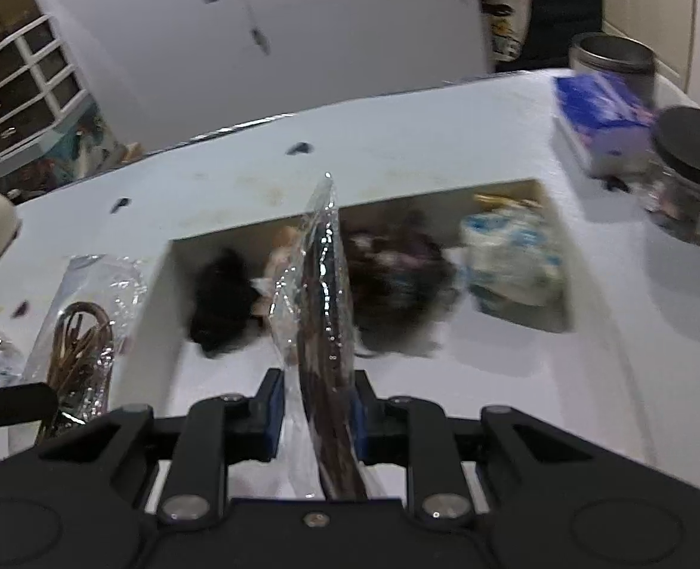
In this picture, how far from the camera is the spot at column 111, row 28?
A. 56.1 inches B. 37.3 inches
B
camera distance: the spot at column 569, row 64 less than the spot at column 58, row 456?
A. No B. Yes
A
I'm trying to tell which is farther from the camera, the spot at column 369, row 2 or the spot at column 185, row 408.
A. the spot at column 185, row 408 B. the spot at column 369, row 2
B
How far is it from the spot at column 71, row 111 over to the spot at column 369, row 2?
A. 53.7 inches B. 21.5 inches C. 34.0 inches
C
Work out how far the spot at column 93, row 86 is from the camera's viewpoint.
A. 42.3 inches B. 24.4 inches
A
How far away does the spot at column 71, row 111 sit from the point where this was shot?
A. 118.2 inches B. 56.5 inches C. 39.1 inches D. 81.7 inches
C
